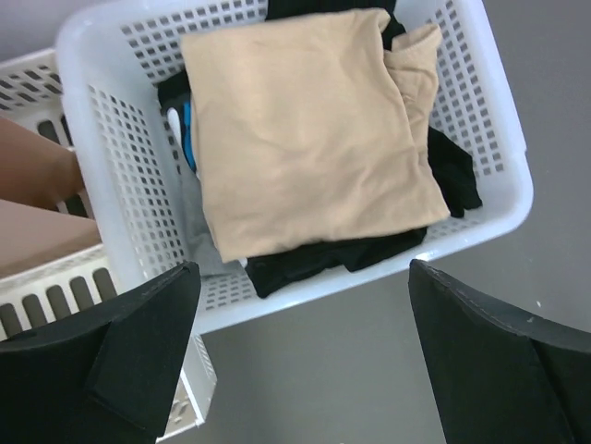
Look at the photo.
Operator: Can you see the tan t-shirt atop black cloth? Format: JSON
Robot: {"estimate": true}
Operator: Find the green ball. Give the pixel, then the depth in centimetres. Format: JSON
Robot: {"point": null, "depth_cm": null}
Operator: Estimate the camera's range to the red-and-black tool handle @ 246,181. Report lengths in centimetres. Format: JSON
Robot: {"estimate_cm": null}
